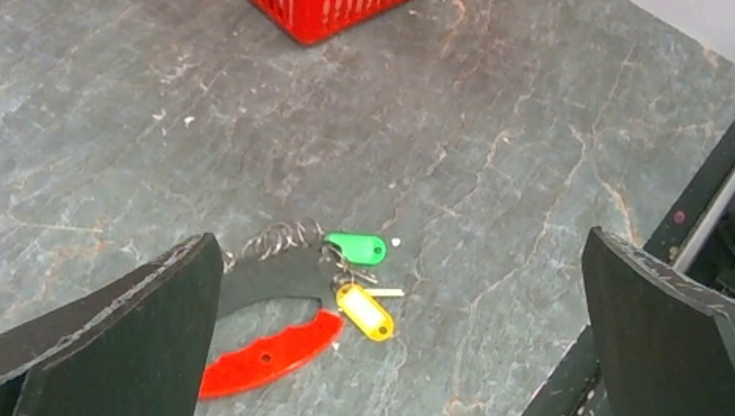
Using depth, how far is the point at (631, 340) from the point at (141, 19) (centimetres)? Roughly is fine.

61

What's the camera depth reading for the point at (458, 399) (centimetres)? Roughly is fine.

46

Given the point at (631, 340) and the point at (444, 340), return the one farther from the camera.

point at (444, 340)

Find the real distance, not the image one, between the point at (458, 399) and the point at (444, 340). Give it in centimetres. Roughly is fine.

4

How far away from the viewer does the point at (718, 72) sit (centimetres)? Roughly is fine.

71

